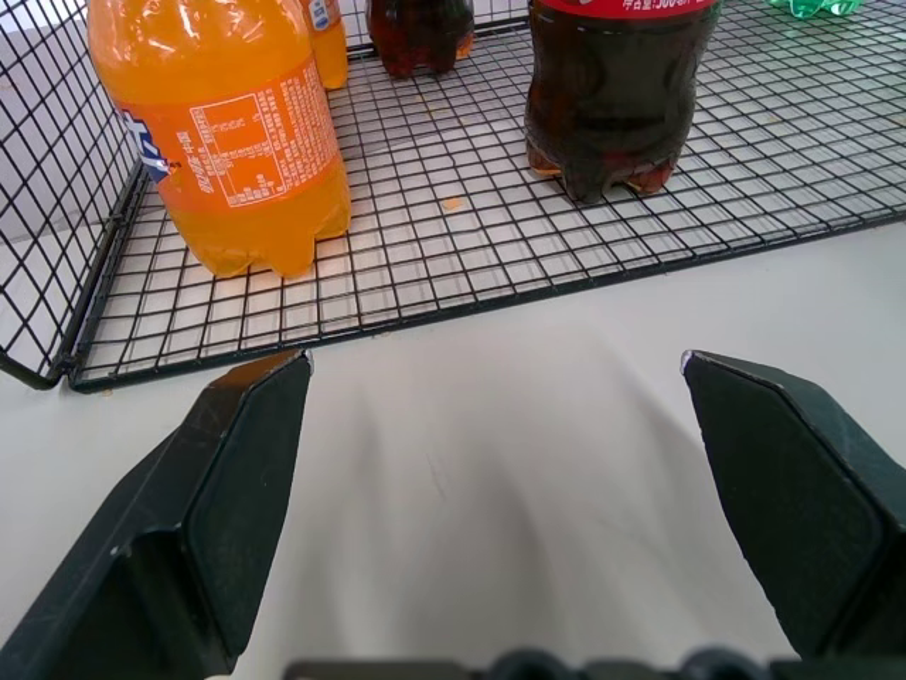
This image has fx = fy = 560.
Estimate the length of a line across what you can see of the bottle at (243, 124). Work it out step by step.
True size ≈ 6.1 cm
Opposite edges: (138, 153), (325, 102)
Size in the image = √((325 - 138)² + (153 - 102)²) = 194 px
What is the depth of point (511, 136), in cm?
27.5
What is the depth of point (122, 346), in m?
0.19
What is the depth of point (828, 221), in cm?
20.7
